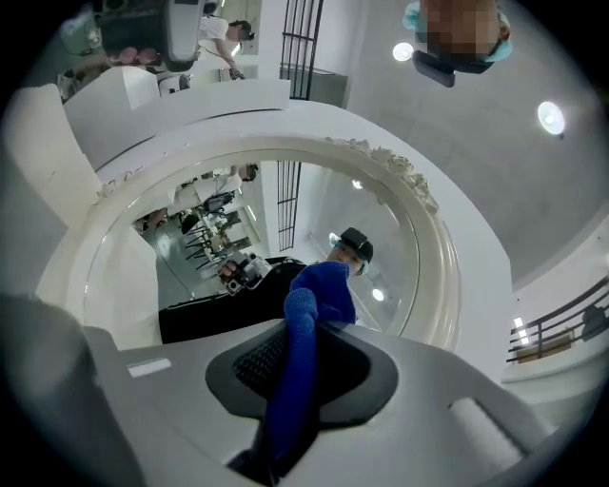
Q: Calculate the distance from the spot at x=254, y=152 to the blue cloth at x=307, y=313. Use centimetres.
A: approximately 37.8 cm
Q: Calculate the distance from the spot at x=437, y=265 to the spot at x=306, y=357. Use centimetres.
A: approximately 16.6 cm
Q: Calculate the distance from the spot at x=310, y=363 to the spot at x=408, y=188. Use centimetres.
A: approximately 29.9 cm
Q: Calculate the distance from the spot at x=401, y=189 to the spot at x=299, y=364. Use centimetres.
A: approximately 31.0 cm
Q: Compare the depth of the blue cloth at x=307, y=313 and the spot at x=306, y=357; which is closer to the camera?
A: the spot at x=306, y=357
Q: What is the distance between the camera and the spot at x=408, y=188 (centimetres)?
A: approximately 22.1 cm
